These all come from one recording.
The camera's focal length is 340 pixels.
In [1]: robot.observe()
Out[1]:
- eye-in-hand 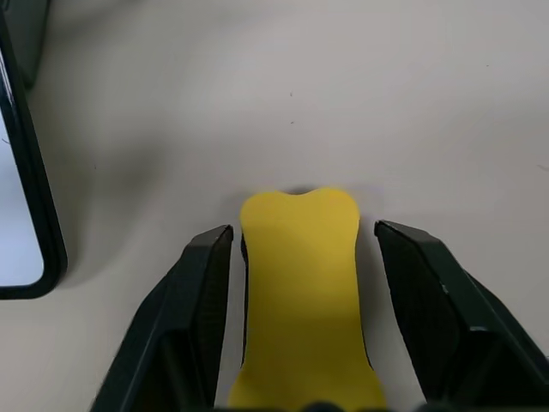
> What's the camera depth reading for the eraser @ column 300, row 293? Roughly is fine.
9 cm
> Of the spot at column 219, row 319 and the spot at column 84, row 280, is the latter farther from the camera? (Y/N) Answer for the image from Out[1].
Y
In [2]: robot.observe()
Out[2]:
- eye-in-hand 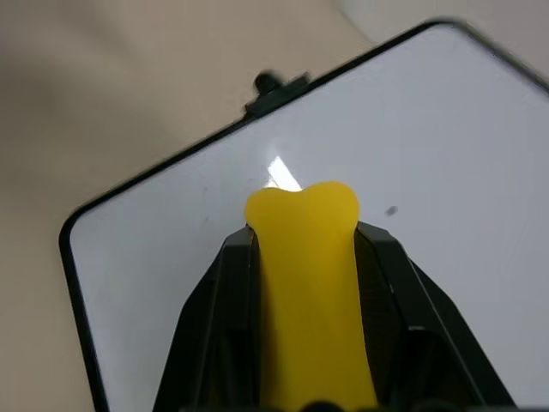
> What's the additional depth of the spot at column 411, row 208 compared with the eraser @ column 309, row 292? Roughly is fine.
4 cm
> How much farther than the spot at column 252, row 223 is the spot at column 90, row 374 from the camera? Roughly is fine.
2 cm
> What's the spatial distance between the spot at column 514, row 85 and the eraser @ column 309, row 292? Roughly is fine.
13 cm
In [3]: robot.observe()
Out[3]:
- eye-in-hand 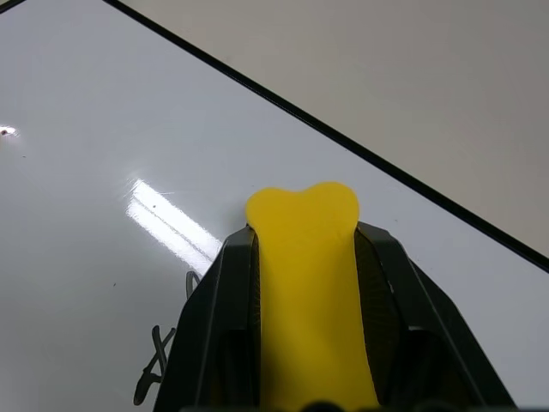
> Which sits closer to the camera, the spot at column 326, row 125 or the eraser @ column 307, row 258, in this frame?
The eraser @ column 307, row 258
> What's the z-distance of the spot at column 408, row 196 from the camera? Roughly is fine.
12 cm
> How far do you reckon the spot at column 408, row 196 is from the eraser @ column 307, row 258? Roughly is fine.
5 cm
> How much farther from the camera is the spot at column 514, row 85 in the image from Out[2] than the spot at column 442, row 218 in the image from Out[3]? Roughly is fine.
2 cm
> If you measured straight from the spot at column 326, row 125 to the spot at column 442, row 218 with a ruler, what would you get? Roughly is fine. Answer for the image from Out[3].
6 cm
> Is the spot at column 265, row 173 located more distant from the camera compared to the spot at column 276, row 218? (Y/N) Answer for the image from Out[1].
Y
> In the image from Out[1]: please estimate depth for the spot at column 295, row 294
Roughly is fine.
9 cm
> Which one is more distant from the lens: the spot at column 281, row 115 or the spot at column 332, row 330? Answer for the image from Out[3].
The spot at column 281, row 115
